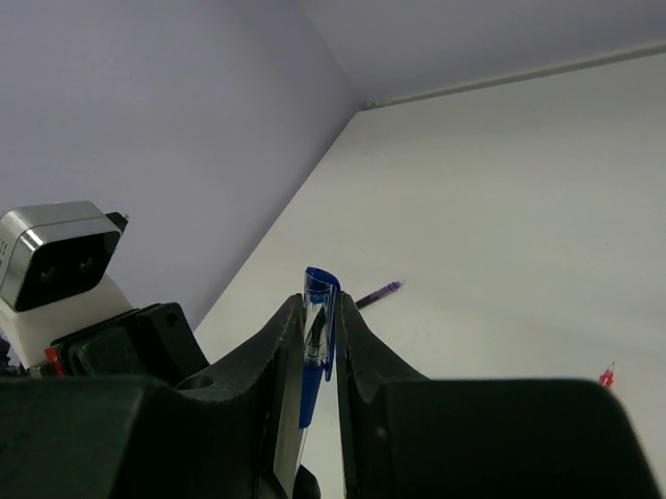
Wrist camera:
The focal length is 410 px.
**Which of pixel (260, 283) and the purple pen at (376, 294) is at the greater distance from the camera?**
pixel (260, 283)

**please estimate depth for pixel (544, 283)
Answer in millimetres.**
371

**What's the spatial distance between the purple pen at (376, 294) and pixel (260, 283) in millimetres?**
246

